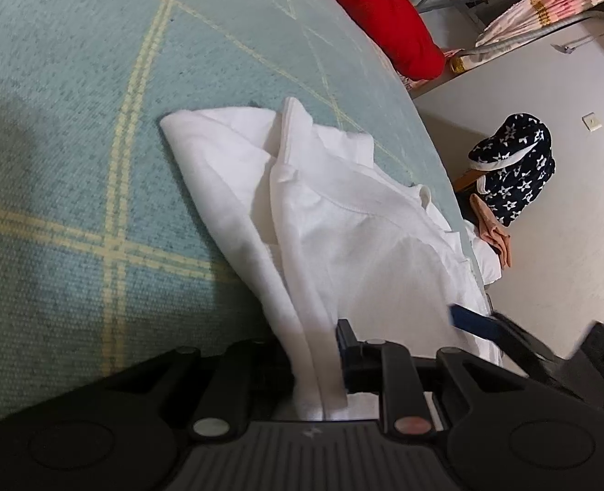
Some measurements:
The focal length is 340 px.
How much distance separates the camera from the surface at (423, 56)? 842 mm.
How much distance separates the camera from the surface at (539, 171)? 1162 mm.
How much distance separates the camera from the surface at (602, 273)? 1162 mm.
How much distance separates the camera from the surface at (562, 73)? 1309 mm.
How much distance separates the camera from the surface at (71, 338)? 74 mm.
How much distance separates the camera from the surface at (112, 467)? 46 mm.
